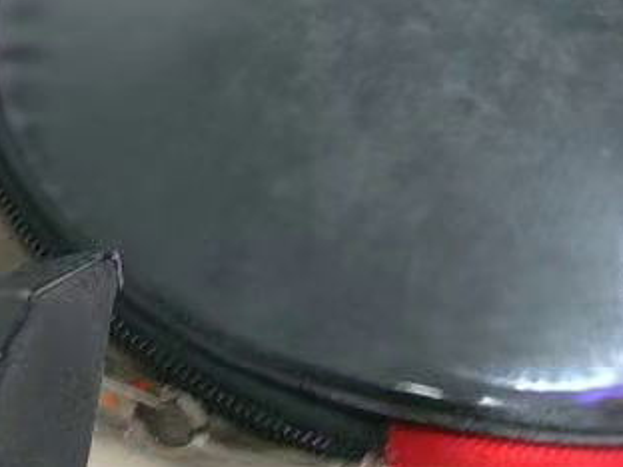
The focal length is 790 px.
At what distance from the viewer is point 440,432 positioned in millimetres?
121

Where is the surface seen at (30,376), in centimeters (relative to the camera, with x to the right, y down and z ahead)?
(-2.6, 1.3, 7.3)

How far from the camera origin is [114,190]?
131mm

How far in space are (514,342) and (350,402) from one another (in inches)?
1.23

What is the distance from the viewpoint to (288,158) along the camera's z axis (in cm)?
14.2

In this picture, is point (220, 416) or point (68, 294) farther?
point (220, 416)

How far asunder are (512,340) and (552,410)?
1.2 cm

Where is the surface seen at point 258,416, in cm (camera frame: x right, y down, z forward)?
(-0.8, 2.6, 11.3)

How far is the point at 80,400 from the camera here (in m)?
0.090

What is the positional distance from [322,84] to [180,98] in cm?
3.0

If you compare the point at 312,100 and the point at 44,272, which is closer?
the point at 44,272

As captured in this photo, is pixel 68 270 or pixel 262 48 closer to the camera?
pixel 68 270

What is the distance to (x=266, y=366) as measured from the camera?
0.112 m

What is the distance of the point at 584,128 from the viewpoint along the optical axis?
150 millimetres

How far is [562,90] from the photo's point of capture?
0.506 ft

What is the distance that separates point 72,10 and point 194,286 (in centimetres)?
5.8

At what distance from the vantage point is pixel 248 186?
0.136 m

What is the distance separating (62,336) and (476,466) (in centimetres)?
7.0

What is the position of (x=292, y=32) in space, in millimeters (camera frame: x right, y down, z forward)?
(-4, -39, 154)

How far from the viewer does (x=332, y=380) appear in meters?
0.112

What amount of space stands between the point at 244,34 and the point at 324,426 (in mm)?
78
